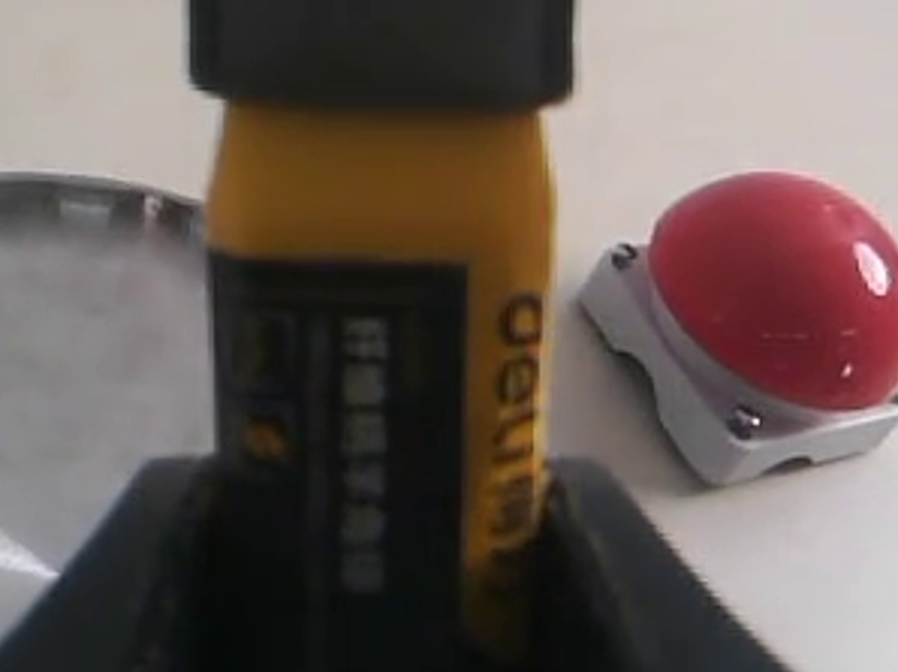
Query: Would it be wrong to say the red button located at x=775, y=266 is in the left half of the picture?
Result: yes
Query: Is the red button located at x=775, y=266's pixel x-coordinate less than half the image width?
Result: no
